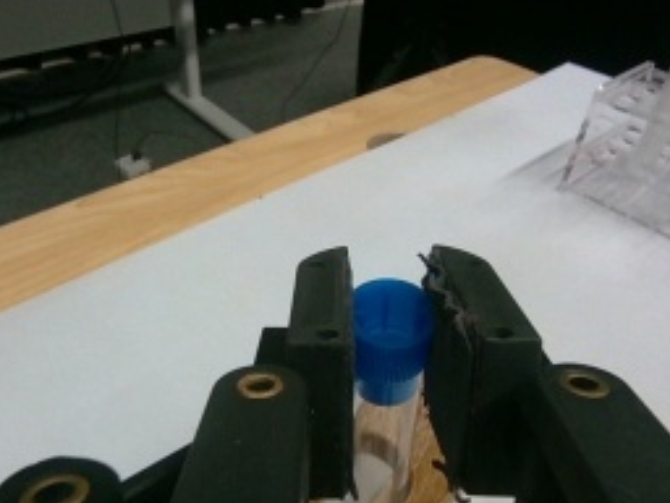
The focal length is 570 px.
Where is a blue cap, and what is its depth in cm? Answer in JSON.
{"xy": [393, 323], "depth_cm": 9.0}
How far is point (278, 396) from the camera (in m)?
0.067
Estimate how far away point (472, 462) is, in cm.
7.6
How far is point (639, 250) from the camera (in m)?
0.348
